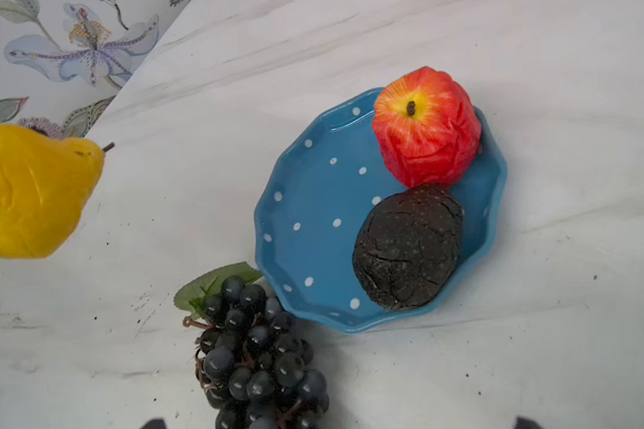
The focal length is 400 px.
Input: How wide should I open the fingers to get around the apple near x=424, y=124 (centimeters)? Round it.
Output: That'd be about 6 cm.
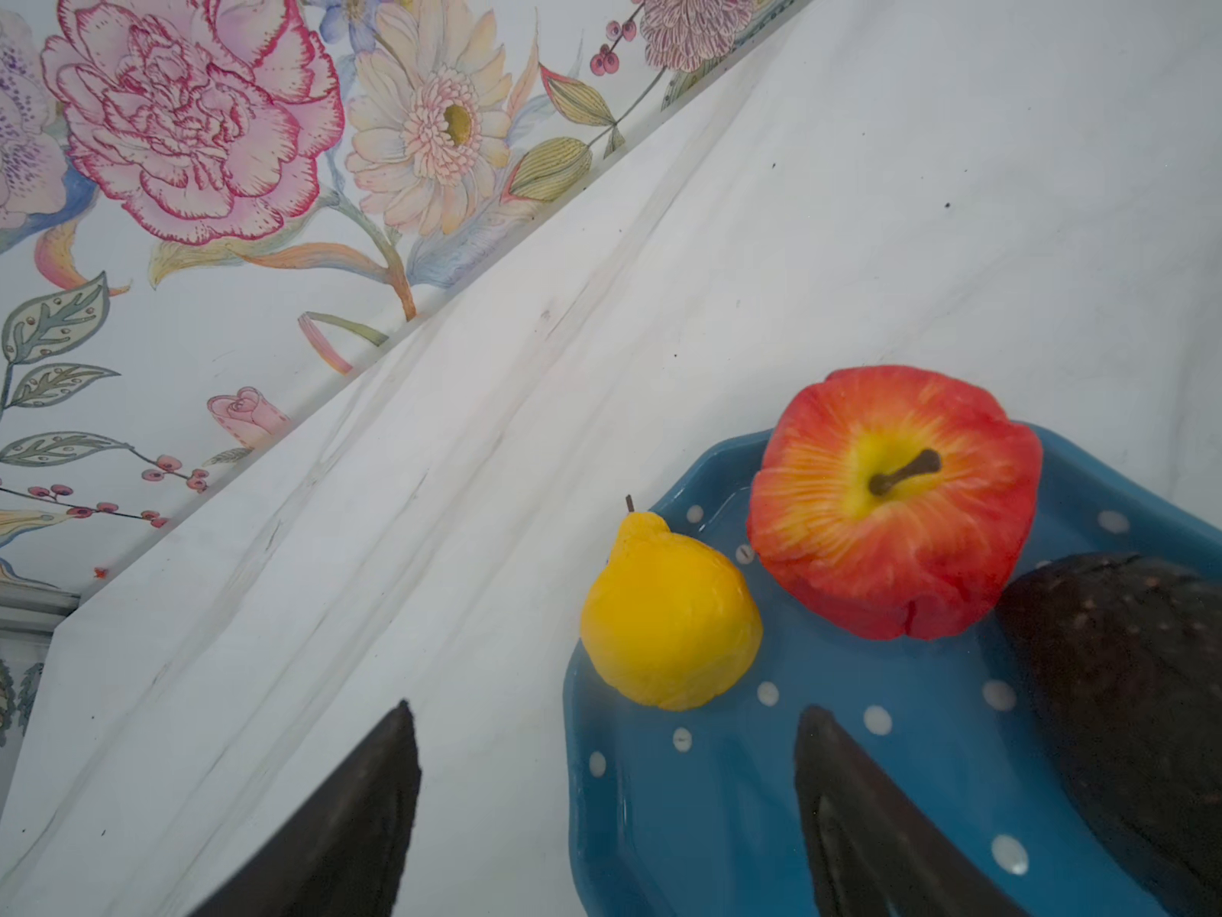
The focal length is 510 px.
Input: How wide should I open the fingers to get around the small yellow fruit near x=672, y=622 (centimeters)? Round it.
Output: That'd be about 5 cm.
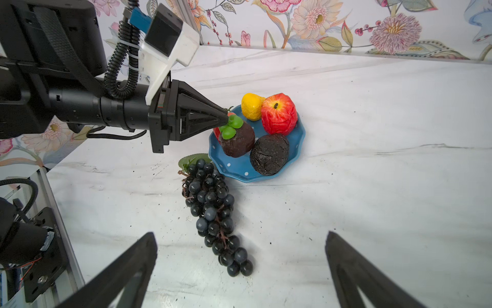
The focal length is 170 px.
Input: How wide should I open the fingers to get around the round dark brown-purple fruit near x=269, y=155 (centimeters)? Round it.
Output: That'd be about 6 cm.
